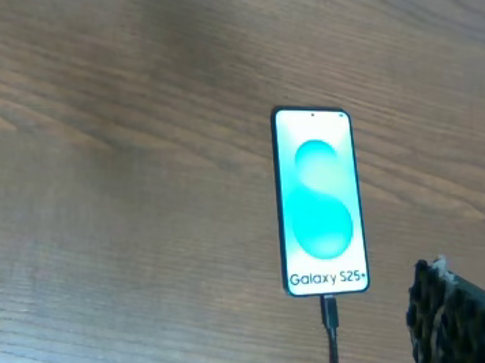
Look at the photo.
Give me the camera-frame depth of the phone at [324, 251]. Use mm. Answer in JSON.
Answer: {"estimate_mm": 368}
